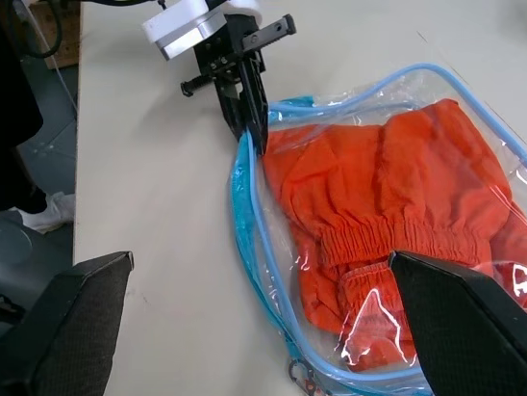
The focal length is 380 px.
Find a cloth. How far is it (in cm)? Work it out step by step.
Position in the image: (415, 183)
Endpoints: (301, 259), (511, 199)
Size in pixels = √((511 − 301)² + (259 − 199)²) = 218 px
Real size ≈ 15.8 cm
Distance from the camera = focal length × real size / size in pixels = 380 × 15.8 / 218 = 27.5 cm
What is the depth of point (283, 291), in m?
0.247
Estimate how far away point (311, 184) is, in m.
0.285
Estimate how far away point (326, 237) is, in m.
0.251
